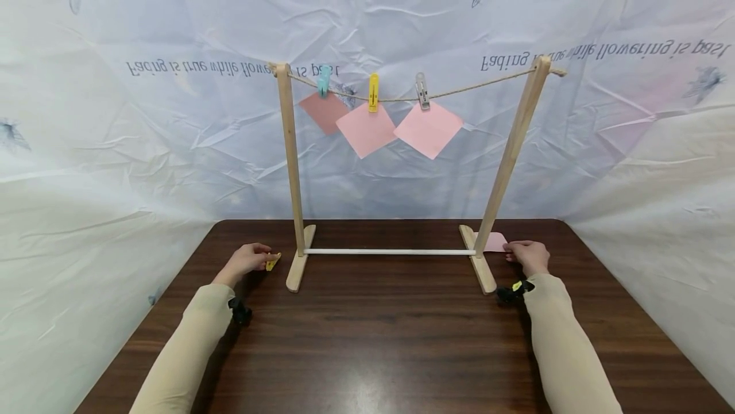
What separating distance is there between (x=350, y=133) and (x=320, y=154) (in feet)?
0.593

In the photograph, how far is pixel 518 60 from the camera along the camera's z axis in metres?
0.437

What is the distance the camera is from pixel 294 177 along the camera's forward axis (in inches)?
19.75

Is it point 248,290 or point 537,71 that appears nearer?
point 537,71

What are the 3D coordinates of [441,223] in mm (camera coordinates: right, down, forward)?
(215, 59, 761)

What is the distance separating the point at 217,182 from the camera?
2.179ft

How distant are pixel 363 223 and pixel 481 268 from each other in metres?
0.331

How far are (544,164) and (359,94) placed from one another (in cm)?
46.4

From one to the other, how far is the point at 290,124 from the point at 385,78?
0.181m

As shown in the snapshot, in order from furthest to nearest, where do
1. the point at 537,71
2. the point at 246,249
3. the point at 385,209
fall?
the point at 385,209, the point at 246,249, the point at 537,71

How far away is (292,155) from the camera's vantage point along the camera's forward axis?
46.6 centimetres

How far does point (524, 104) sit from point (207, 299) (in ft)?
1.950

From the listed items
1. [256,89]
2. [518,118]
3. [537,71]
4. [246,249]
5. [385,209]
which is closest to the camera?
[537,71]

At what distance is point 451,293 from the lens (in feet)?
1.850

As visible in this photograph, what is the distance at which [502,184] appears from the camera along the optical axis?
0.472 meters

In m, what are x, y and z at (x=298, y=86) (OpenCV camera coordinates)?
(-0.119, -0.231, 0.468)

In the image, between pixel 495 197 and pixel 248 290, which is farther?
pixel 248 290

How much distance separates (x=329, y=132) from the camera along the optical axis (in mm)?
479

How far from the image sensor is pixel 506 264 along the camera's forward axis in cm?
62.3

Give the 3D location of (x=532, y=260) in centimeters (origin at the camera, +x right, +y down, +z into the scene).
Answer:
(33.5, 12.4, 53.5)

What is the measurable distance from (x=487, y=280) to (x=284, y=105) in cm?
54.3

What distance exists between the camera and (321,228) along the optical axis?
0.743 metres

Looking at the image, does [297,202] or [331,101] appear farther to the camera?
[297,202]
